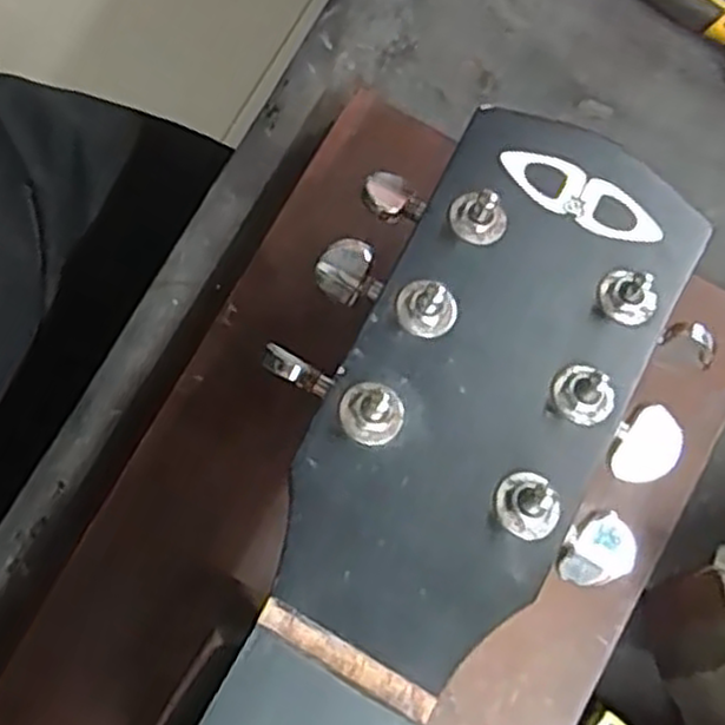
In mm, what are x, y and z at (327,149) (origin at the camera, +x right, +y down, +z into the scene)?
(-14, -79, 307)

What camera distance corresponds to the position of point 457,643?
7.68 inches

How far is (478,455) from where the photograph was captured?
21.3 centimetres

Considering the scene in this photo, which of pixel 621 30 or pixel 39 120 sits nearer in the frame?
pixel 621 30

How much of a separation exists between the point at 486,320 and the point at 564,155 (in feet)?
0.196

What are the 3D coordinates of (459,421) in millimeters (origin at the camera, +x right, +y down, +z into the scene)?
(23, 14, 214)

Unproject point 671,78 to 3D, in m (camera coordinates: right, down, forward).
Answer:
(0.123, -0.115, 0.350)

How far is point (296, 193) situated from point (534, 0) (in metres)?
0.136

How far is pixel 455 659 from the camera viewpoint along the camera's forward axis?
19.4cm

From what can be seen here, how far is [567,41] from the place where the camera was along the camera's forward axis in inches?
13.70

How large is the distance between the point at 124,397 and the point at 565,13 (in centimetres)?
23.5

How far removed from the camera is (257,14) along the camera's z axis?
1323 mm

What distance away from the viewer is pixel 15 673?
0.272 m

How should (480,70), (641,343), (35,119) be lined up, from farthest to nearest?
(35,119)
(480,70)
(641,343)

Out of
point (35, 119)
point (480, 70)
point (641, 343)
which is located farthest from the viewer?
point (35, 119)

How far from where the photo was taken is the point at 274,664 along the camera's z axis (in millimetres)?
183

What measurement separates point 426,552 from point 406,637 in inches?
0.77

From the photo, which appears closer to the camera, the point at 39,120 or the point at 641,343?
the point at 641,343

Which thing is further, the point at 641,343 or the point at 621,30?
the point at 621,30

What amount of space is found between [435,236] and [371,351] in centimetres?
4.2

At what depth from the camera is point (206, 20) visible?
4.420ft

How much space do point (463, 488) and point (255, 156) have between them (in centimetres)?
18.4

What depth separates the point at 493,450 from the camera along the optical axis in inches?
8.43
